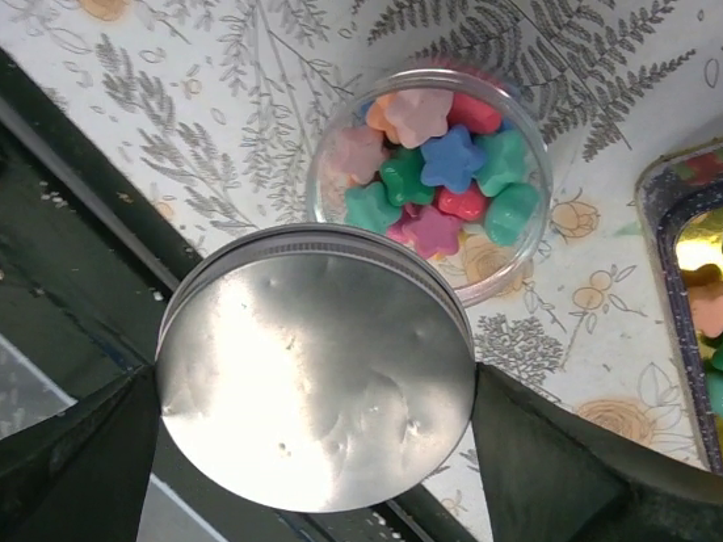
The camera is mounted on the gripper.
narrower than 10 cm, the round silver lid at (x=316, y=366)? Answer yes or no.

Yes.

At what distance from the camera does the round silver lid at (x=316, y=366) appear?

0.134 m.

